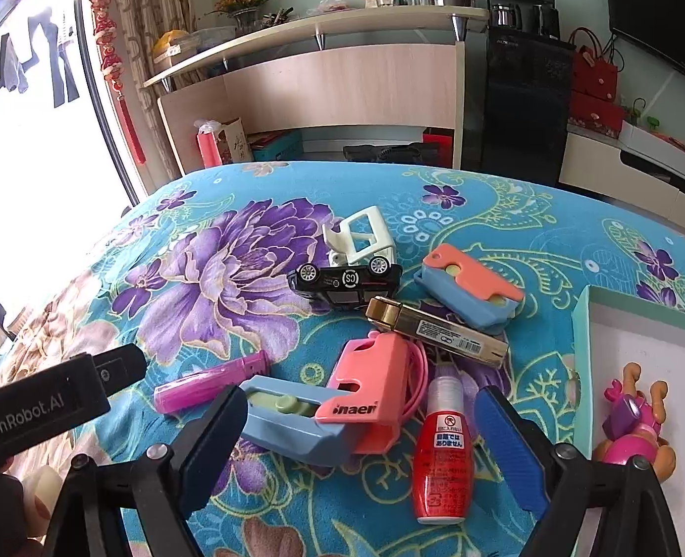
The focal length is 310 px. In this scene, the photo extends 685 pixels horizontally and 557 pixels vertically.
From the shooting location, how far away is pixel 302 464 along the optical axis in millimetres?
130

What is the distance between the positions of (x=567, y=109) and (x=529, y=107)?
0.514 feet

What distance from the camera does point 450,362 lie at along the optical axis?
16.7cm

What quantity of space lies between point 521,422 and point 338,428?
0.216 feet

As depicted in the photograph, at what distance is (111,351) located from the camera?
10.9 centimetres

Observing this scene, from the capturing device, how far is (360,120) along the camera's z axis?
1.323 meters

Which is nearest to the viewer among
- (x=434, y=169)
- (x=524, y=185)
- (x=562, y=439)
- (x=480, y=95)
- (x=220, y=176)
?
(x=562, y=439)

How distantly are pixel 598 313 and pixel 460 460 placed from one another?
5.74 inches

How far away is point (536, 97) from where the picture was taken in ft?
2.624

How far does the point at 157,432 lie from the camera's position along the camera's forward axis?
0.145m

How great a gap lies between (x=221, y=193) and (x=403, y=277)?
0.292m

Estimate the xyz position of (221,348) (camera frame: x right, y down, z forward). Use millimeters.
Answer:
(-83, 46, 191)

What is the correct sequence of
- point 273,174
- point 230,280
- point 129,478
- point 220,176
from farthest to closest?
1. point 220,176
2. point 273,174
3. point 230,280
4. point 129,478

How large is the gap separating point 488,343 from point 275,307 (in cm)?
14.4

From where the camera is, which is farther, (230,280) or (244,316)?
(230,280)

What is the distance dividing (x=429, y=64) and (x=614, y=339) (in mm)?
1299

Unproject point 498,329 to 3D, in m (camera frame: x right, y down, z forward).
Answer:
(0.100, 0.031, 0.175)

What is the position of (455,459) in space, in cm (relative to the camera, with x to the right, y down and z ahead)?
(4.9, 7.8, 10.9)

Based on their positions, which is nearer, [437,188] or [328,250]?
[328,250]

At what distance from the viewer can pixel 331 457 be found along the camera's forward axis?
0.335 ft

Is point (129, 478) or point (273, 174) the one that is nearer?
point (129, 478)

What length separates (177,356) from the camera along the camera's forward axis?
190 mm

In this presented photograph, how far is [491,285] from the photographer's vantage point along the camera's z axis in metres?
0.180
